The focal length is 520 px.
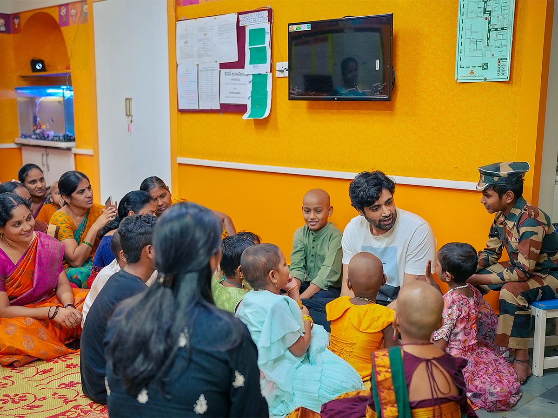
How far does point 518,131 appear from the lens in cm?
306

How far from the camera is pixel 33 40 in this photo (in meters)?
7.18

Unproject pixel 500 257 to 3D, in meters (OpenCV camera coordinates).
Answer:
(1.30, 0.28, 3.05)

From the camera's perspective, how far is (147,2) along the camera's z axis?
508cm

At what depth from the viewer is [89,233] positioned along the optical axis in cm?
378

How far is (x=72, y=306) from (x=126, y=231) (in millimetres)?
1194

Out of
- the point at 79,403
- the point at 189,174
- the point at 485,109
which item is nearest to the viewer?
the point at 79,403

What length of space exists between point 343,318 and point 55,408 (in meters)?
1.49

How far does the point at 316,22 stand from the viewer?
3.75 metres

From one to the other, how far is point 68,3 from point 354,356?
5701 millimetres

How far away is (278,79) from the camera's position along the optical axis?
418cm

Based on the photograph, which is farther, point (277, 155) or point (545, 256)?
point (277, 155)

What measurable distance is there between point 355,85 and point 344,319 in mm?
1835

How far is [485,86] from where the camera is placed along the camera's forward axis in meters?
3.16

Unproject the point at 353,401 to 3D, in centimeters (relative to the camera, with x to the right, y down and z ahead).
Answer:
(30, 77, 207)

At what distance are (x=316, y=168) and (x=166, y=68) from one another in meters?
1.98

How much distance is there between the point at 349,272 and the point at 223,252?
67cm

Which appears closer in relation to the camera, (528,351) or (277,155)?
(528,351)

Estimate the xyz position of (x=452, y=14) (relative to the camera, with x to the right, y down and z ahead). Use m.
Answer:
(1.08, -1.21, 3.22)

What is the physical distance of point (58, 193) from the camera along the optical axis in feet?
14.7

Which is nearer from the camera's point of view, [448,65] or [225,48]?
[448,65]

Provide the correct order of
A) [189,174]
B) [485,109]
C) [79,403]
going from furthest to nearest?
[189,174], [485,109], [79,403]

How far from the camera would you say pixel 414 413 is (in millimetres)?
1638
